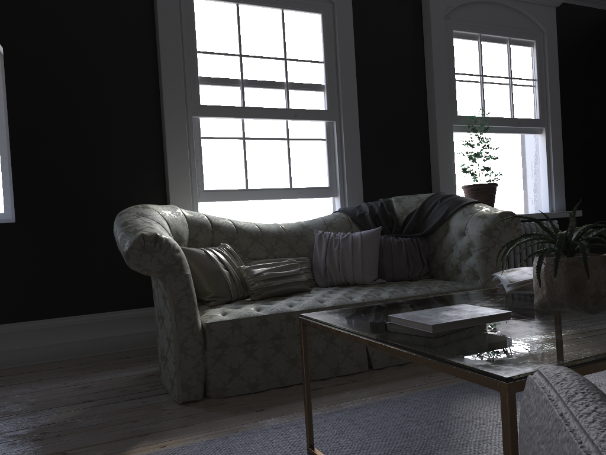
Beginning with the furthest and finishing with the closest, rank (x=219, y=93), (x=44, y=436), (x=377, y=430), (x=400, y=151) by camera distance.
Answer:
(x=400, y=151), (x=219, y=93), (x=44, y=436), (x=377, y=430)

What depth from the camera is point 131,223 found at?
299 cm

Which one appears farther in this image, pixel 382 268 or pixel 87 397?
pixel 382 268

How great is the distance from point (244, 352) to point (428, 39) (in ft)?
13.2

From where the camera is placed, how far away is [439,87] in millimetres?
5454

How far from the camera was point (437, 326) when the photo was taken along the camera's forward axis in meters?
1.48

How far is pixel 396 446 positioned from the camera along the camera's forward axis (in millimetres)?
2119

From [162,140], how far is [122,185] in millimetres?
507

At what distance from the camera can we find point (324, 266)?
3.98m

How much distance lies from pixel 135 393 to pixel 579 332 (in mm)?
2470

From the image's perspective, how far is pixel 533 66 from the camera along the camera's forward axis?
6.09 metres

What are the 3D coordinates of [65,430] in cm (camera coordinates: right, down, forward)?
(-115, 94, 255)

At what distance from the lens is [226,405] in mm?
2771

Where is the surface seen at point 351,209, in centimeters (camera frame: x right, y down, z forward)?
(41, -25, 451)

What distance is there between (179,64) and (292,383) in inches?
110

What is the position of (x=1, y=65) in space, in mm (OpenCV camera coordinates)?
(-2409, -1377, 4192)

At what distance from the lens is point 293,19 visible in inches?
190

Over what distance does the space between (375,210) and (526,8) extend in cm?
342

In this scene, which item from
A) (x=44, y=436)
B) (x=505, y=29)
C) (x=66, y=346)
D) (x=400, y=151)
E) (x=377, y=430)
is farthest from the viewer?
(x=505, y=29)

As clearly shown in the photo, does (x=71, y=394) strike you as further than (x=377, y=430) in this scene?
Yes

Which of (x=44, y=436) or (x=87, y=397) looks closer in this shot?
(x=44, y=436)

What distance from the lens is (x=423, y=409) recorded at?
2.52 m

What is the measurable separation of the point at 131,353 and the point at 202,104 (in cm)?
213
